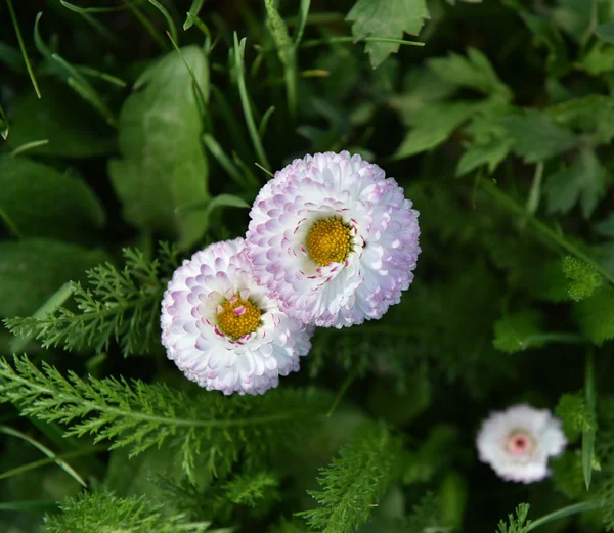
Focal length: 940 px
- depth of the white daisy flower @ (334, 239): 8.8 inches
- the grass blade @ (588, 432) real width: 0.1 inches
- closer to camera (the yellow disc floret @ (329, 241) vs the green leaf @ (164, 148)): The yellow disc floret
